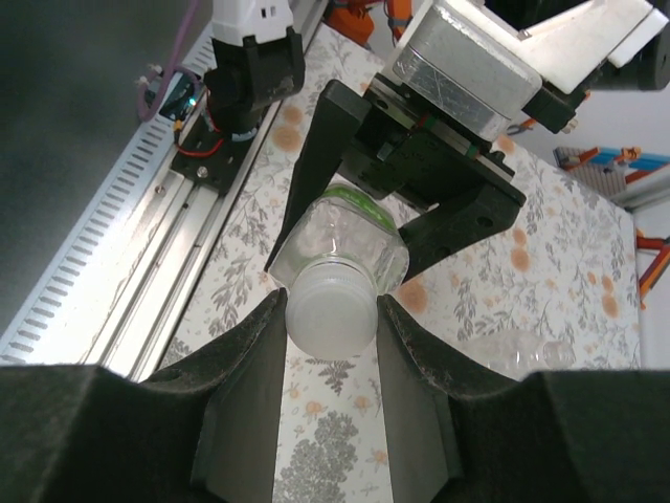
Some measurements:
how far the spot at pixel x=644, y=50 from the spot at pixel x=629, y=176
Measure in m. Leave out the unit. 0.805
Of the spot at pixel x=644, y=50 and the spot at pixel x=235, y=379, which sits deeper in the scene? spot at pixel x=644, y=50
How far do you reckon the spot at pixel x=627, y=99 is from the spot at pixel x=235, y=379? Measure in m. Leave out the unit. 0.838
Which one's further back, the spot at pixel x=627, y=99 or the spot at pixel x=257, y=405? spot at pixel x=627, y=99
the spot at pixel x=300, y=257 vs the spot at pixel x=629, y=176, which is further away spot at pixel x=629, y=176
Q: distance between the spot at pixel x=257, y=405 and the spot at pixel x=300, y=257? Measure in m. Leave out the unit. 0.095
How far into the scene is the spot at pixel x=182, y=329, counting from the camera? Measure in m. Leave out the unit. 0.420
